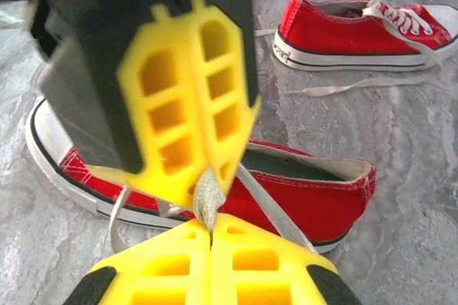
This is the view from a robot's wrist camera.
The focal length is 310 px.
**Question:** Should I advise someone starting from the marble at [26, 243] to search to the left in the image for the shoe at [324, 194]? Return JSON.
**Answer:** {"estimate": "no"}

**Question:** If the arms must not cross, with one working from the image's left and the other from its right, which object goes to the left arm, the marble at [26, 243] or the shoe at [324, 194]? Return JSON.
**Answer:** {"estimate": "the marble"}

